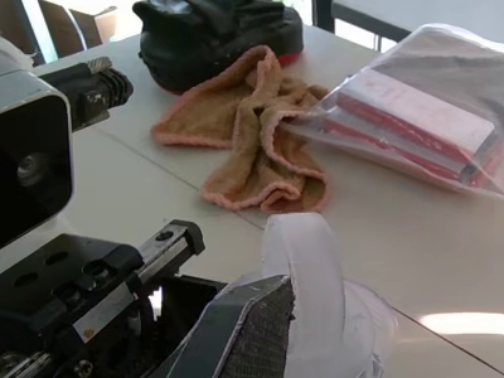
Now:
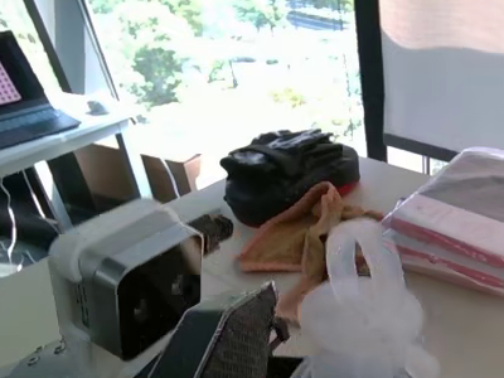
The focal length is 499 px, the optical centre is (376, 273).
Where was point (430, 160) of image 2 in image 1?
[382, 39]
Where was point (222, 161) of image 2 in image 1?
[135, 7]
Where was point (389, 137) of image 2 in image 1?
[339, 8]
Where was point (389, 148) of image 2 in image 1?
[338, 20]
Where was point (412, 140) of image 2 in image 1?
[364, 14]
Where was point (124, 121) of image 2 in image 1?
out of view
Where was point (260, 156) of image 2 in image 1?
[183, 5]
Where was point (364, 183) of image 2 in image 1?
[309, 54]
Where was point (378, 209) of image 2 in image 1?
[324, 85]
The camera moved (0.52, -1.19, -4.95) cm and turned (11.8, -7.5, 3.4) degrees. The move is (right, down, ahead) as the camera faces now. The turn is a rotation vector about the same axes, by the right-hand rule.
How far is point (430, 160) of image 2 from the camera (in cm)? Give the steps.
Same point in image 1: (382, 39)
Lens distortion: small
Without the rotation = (382, 39) rotated by (-11.8, 7.5, -3.4) degrees = (435, 152)
Parallax in y = 152 - 160 = -8 px, too small to triangulate
Depth by eye: about 117.0 cm
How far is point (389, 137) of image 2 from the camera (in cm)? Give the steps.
Same point in image 1: (339, 8)
Lens distortion: small
Without the rotation = (339, 8) rotated by (-11.8, 7.5, -3.4) degrees = (393, 129)
Parallax in y = 129 - 137 = -8 px, too small to triangulate
Depth by eye: about 122.9 cm
